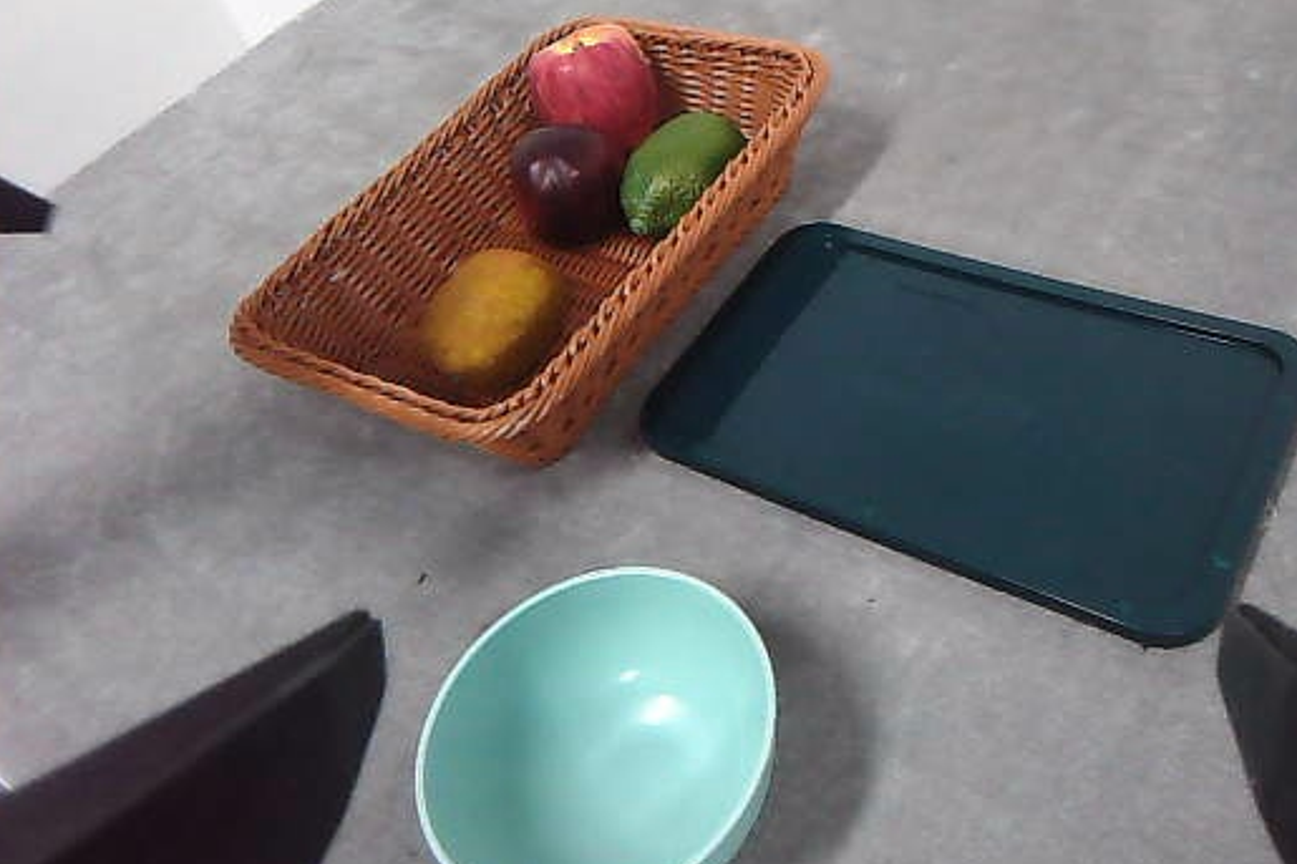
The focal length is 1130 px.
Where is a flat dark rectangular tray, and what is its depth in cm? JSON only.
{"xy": [983, 426], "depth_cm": 48.8}
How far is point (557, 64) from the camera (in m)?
0.613
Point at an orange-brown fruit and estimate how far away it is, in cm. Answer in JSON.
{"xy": [492, 321], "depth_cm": 52.1}
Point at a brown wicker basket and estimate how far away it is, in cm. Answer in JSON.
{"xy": [353, 288], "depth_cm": 58.2}
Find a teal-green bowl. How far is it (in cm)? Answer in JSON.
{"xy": [598, 746], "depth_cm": 41.6}
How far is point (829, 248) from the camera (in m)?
0.585
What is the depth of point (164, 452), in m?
0.573
